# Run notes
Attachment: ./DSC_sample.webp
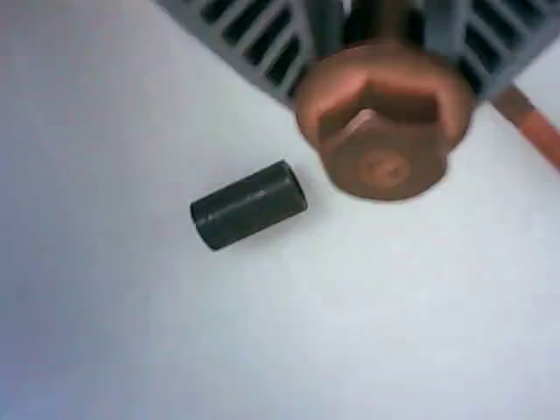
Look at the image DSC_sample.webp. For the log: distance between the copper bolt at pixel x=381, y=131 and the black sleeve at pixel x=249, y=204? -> 174 mm
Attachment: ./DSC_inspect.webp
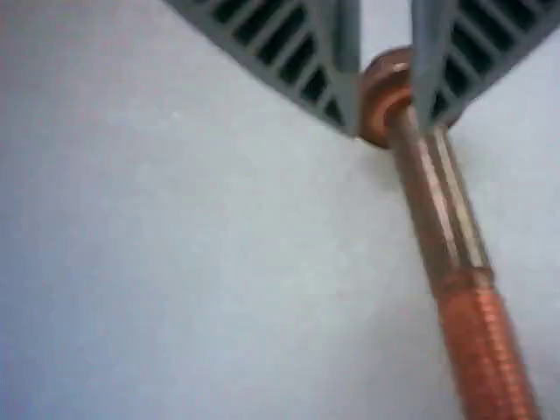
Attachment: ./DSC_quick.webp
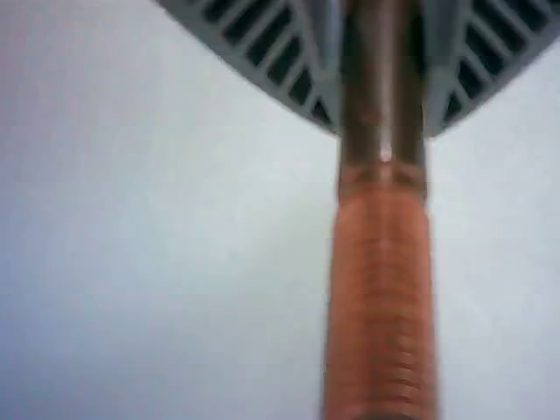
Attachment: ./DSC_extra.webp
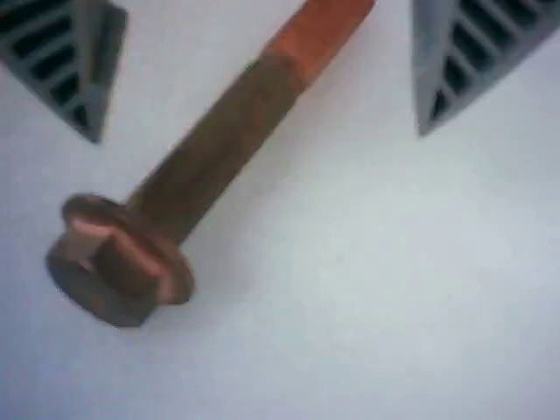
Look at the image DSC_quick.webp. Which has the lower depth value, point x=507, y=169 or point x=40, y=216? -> point x=507, y=169
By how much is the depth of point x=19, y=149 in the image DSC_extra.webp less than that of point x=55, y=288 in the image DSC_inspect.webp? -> 84 mm
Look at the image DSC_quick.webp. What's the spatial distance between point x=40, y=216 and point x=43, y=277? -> 32 mm
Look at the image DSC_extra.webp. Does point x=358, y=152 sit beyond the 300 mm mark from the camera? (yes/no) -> no
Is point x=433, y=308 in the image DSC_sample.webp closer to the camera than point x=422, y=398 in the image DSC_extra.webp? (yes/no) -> no
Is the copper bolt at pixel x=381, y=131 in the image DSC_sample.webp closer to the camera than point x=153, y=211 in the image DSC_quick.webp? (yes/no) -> yes
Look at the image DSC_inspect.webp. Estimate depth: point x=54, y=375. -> 205 mm
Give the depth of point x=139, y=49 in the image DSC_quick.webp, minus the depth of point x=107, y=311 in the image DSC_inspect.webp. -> -90 mm
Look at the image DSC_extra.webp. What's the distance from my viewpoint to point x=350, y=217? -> 149 mm
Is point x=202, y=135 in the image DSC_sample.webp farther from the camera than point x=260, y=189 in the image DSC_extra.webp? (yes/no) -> yes
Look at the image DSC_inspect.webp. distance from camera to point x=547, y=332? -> 187 mm
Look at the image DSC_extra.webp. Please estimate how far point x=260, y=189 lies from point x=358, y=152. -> 37 mm
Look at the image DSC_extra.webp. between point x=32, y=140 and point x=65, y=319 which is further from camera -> point x=65, y=319
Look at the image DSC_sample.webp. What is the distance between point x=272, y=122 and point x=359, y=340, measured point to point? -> 163 mm
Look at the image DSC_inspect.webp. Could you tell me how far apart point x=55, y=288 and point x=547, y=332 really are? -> 249 mm
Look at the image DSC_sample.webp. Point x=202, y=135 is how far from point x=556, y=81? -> 266 mm
